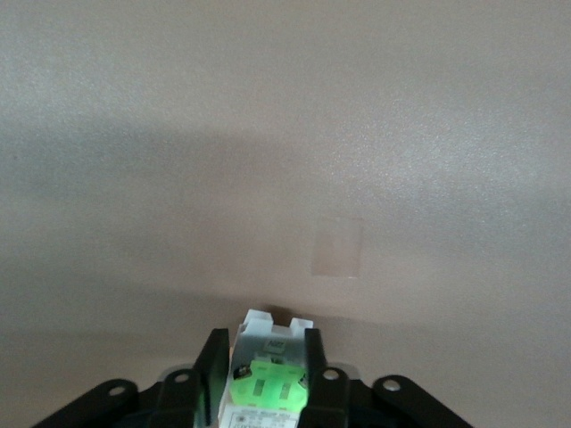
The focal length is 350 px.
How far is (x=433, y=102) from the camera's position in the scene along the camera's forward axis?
0.520 ft

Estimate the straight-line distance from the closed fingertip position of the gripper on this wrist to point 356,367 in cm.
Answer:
5.1

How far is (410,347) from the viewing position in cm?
17.8

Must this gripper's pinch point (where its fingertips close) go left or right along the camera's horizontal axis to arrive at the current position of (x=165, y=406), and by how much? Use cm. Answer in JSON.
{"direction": "left", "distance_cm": 2.4}

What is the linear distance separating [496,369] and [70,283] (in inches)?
8.76

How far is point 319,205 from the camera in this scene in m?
0.164

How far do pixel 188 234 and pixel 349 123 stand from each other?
0.300 feet

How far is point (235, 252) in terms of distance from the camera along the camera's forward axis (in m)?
0.166

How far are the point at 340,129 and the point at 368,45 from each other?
0.039 metres

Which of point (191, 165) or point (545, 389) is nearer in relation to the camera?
point (191, 165)

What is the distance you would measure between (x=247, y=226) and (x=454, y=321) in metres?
0.117

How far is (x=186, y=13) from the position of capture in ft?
0.485

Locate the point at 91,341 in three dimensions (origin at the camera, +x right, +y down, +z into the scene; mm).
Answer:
(-98, 61, 171)

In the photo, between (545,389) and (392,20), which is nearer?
(392,20)

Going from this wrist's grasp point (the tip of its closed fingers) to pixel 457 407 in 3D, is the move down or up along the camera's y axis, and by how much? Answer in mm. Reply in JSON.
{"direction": "down", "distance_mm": 40}

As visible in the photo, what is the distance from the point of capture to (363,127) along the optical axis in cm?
15.9

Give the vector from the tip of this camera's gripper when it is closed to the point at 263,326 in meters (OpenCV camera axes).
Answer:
(-0.001, -0.013, -0.007)

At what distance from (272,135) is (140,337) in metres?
0.119

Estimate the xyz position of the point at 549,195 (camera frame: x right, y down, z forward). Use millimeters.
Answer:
(128, -11, 168)

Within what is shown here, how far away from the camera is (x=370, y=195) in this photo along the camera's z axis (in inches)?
6.48

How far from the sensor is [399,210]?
0.546 ft

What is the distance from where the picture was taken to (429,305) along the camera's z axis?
0.574 ft

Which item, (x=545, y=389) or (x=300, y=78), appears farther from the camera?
(x=545, y=389)

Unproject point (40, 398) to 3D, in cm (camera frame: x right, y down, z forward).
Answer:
(-12.6, 9.2, 17.4)

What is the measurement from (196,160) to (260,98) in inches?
1.58
